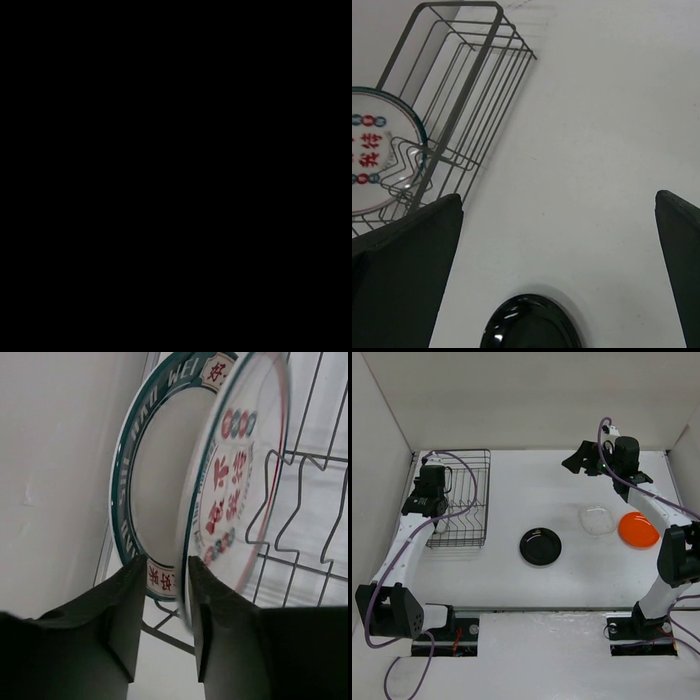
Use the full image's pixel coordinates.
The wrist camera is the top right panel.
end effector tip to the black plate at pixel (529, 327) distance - 11.7 inches.
